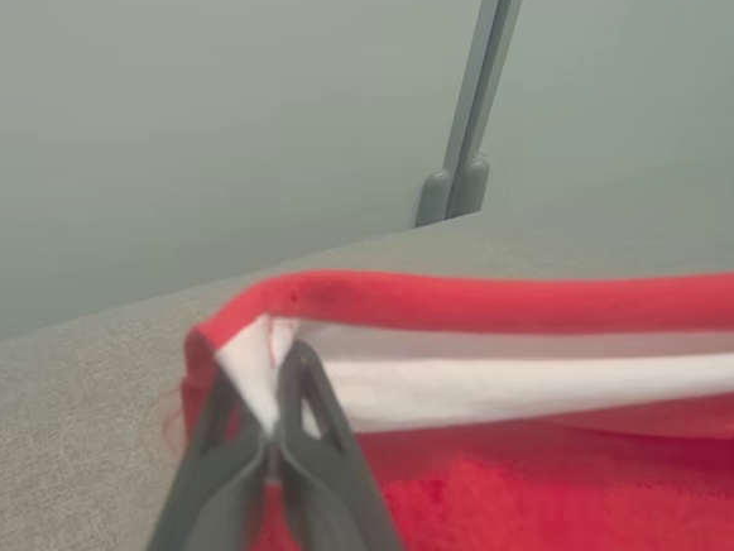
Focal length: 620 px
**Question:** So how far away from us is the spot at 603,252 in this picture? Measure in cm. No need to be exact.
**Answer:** 44 cm

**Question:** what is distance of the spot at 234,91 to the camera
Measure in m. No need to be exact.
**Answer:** 0.54 m

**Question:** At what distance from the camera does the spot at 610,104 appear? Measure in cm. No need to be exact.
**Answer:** 91 cm

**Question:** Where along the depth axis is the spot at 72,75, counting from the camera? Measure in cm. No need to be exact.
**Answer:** 45 cm

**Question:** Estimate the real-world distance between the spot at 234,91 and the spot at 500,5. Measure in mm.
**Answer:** 326 mm

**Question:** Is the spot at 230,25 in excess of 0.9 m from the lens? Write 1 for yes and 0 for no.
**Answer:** 0

